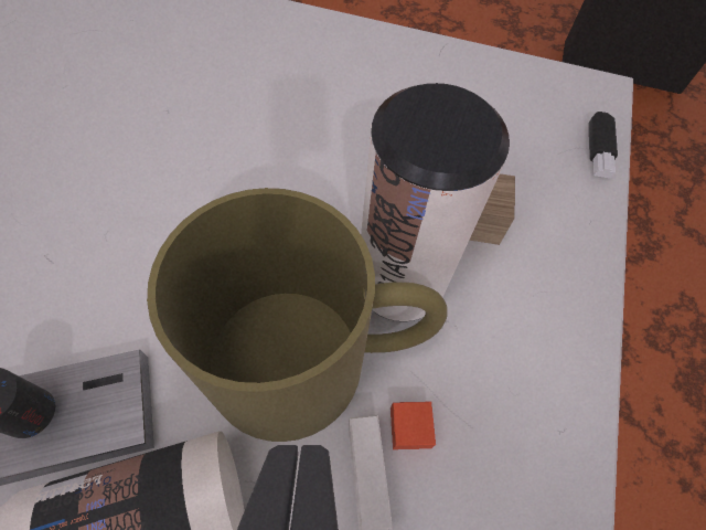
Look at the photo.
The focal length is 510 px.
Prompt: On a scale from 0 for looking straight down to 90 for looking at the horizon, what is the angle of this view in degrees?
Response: approx. 28°

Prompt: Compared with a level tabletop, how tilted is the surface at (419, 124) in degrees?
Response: approx. 0°

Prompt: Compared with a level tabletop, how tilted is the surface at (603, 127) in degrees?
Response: approx. 2°

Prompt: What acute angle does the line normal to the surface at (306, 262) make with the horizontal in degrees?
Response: approx. 0°

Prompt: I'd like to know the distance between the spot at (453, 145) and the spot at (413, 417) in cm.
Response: approx. 14.1 cm

